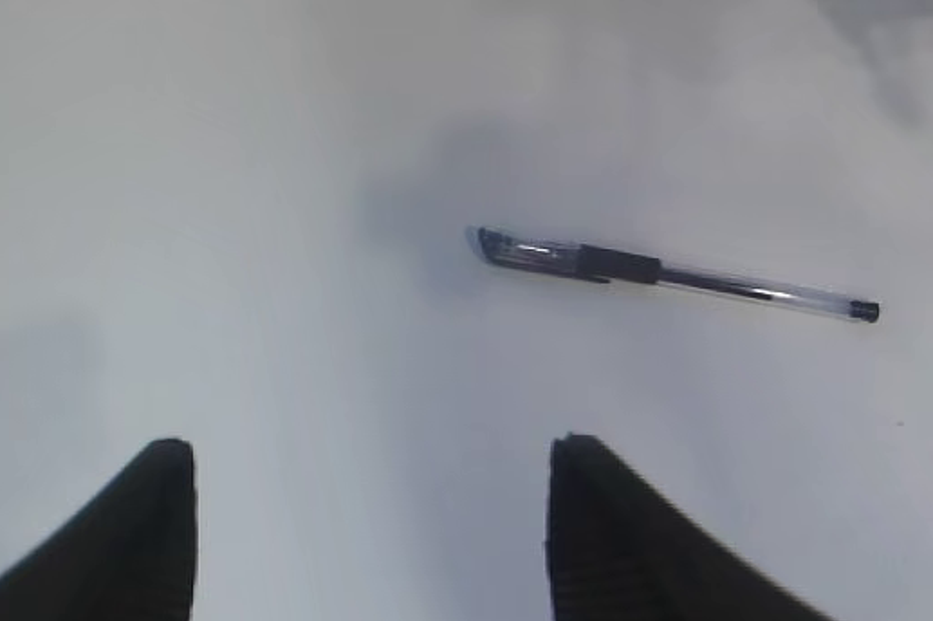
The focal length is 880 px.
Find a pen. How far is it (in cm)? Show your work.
Position in the image: (549, 259)
Edges: (480, 245), (879, 311)
Size in pixels = √((879 − 480)² + (311 − 245)²) = 404 px
Real size ≈ 15.0 cm
Distance = focal length × real size ÷ size in pixels = 880 × 15.0 ÷ 404 = 32.7 cm
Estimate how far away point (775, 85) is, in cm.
35.5
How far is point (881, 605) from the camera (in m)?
0.31
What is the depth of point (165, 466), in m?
0.11
